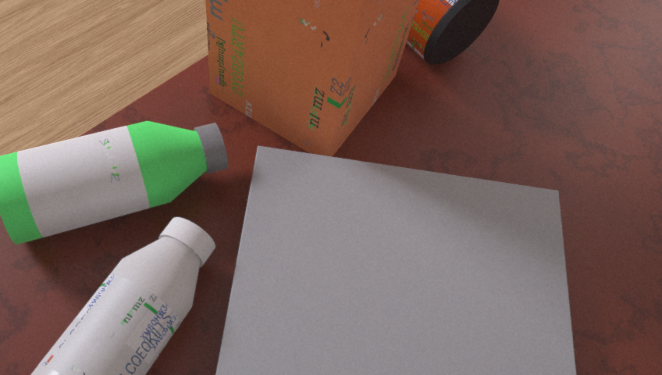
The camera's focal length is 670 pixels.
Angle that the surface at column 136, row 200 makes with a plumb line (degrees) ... 11°
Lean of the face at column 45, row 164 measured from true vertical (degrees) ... 89°
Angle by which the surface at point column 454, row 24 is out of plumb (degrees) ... 0°
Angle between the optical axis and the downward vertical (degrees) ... 31°
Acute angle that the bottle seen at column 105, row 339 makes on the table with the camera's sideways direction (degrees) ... 62°
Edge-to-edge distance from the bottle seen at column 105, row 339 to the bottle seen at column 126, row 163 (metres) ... 0.016 metres
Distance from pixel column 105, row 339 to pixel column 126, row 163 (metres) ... 0.102 metres
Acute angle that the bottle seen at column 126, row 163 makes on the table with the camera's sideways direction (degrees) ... 22°
